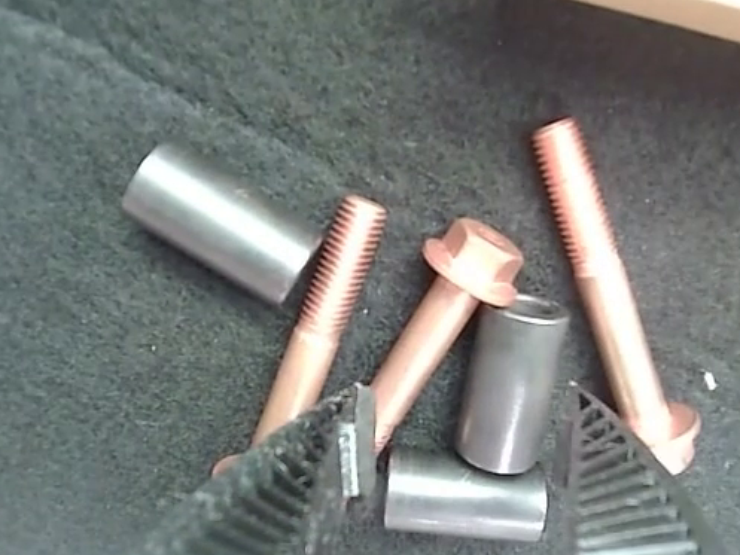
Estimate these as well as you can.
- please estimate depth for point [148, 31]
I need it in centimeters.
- Close to 14.4 centimeters.
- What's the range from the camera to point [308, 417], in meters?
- Close to 0.122 meters.
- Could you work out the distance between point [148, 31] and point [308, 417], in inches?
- It comes to 3.4 inches.
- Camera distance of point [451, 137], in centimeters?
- Estimated at 14.5 centimeters.
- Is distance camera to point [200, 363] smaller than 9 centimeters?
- No.
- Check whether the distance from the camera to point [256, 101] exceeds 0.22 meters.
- No.
